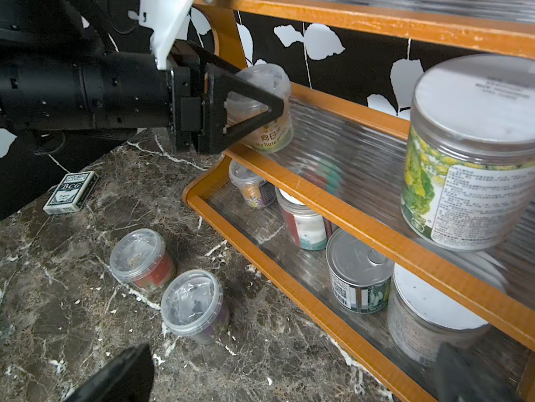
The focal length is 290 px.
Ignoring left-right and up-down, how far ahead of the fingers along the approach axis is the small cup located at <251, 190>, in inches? 12.8
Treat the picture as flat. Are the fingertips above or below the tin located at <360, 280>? Below
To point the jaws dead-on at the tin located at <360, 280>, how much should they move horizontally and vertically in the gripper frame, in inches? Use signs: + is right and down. [2.7, 4.8]
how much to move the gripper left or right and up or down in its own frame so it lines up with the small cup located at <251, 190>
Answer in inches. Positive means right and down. [-2.3, 4.1]
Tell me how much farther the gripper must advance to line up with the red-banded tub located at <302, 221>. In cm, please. 24.6
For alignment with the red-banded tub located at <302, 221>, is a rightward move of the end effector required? Yes
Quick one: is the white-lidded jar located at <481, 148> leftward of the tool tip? No
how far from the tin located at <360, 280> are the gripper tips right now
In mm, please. 219
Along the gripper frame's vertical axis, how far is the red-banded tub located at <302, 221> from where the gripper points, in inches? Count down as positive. 4.2
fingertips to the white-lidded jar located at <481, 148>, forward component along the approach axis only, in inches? 3.3
